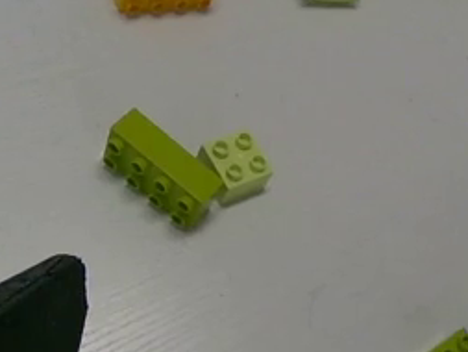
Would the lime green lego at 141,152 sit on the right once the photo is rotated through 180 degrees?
yes
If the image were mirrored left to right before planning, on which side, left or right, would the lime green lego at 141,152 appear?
right
